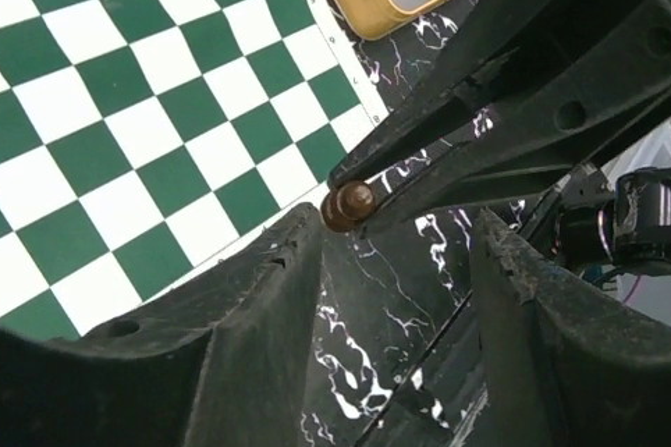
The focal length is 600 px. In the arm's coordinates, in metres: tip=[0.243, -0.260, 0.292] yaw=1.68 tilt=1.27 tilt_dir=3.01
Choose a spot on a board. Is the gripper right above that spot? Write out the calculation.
Board: at (99, 93)
Going straight down, the gripper lands at: (115, 288)
Offset right in the picture: about -0.026 m
Offset up in the picture: about 0.119 m
Picture right, in the arm's axes = (cos(yaw), sin(yaw)) = (cos(1.68), sin(1.68)) = (-0.109, 0.994)
Picture up, in the arm's axes = (-sin(yaw), cos(yaw)) = (-0.994, -0.109)
Move = offset right * picture right + offset up * picture up = -0.026 * (-0.109, 0.994) + 0.119 * (-0.994, -0.109) = (-0.115, -0.039) m
Goal = tip + move = (0.243, -0.260) + (-0.115, -0.039) = (0.128, -0.299) m
Distance to move = sqrt((-0.115)^2 + (-0.039)^2) = 0.121 m
Lined up (within 0.02 m)? 0.121 >= 0.02, so no
